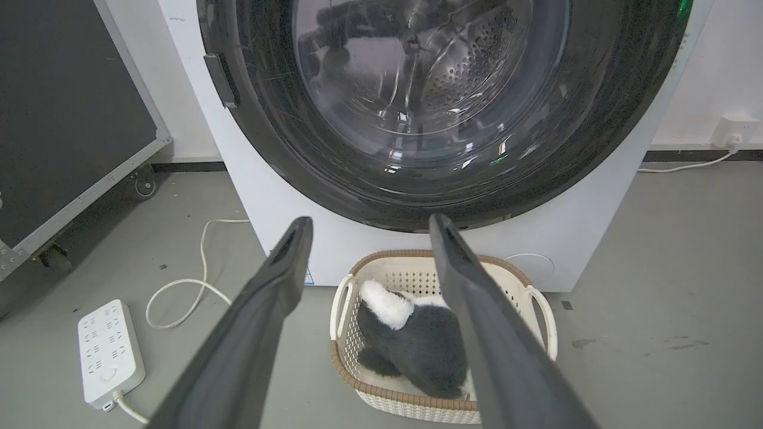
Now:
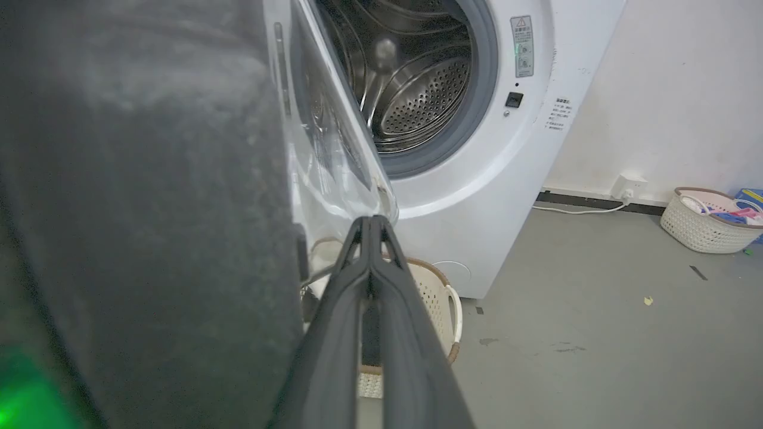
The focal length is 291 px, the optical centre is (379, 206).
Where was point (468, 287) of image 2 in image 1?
[551, 282]
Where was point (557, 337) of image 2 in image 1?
[672, 331]
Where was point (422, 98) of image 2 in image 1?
[465, 61]
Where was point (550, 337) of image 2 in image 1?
[662, 332]
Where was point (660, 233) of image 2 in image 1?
out of view
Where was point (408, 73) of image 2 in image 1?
[445, 36]
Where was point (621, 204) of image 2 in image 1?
[726, 152]
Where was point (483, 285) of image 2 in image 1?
[570, 277]
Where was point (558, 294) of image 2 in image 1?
[664, 276]
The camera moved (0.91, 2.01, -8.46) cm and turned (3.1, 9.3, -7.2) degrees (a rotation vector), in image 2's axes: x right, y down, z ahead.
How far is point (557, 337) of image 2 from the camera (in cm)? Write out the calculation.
Same point in image 1: (672, 331)
Lens distortion: too large to triangulate
Depth by eye ≈ 65.6 cm
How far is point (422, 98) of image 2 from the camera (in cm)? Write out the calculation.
Same point in image 1: (465, 61)
Lens distortion: small
Without the rotation = (465, 61) rotated by (-3.1, -9.3, 7.2) degrees = (430, 93)
Parallax in x = 430 - 422 = 8 px, too small to triangulate
Depth by eye ≈ 78.5 cm
